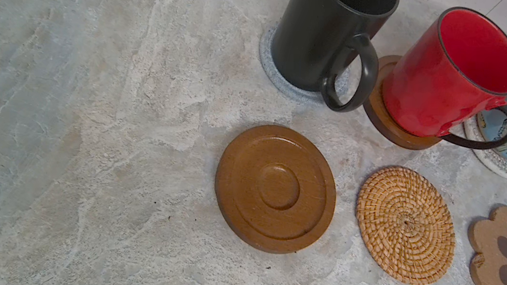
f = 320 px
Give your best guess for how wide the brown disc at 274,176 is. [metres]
about 0.110 m
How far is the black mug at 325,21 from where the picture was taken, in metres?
about 0.261 m
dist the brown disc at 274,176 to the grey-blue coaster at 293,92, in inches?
about 3.6 in
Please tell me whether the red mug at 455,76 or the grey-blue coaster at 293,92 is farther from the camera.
the grey-blue coaster
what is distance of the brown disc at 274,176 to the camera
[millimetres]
about 291 mm
